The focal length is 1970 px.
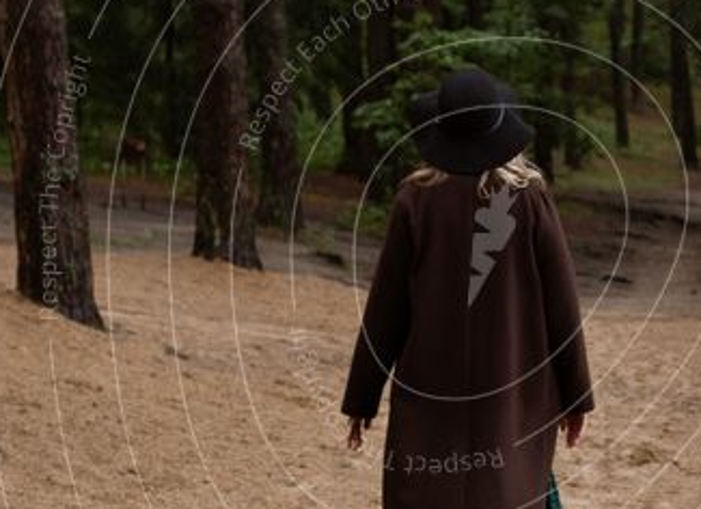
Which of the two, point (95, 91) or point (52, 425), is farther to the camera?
point (95, 91)

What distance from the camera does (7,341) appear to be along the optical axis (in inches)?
535

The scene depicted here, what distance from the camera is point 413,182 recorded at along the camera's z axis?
7.46 metres

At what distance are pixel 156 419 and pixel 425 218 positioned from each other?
19.2 feet

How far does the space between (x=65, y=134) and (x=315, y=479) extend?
12.4 ft

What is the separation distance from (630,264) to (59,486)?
17.6 metres

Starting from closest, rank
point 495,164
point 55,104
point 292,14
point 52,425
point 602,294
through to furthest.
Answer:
point 495,164 → point 52,425 → point 55,104 → point 602,294 → point 292,14

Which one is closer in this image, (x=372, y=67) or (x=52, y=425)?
(x=52, y=425)

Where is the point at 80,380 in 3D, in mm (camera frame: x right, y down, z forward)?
(-1788, 841, 13244)

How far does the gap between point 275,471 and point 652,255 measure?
1774 centimetres

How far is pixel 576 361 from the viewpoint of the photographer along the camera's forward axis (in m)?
7.46

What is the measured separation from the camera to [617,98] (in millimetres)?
42577

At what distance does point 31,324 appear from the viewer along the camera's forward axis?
14.2 meters

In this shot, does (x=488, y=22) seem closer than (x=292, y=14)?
Yes

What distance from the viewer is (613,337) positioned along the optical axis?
1822 cm

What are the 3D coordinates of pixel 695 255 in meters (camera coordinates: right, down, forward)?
(5.22, 0.01, 29.54)

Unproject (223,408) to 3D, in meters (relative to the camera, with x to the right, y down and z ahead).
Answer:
(-0.88, 1.07, 13.74)

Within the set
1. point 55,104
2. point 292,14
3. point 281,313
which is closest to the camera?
point 55,104

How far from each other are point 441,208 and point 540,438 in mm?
969

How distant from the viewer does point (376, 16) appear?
30.3 m

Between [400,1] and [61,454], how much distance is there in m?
17.1

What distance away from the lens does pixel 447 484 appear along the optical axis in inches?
291

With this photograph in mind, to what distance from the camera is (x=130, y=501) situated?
11.1 metres
